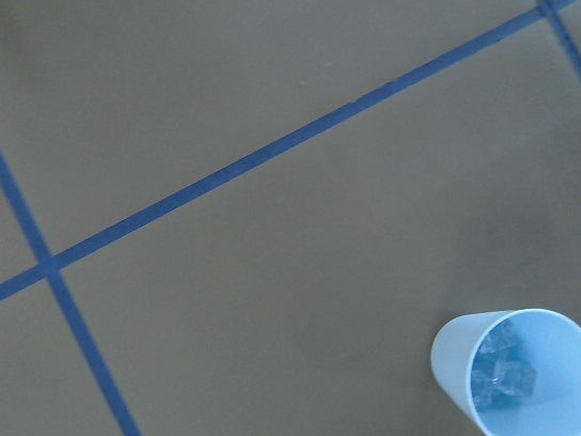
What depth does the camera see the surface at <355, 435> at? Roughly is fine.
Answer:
34 cm
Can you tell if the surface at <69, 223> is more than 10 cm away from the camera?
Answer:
Yes
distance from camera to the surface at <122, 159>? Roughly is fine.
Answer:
34 cm
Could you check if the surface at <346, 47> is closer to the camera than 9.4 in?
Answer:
No
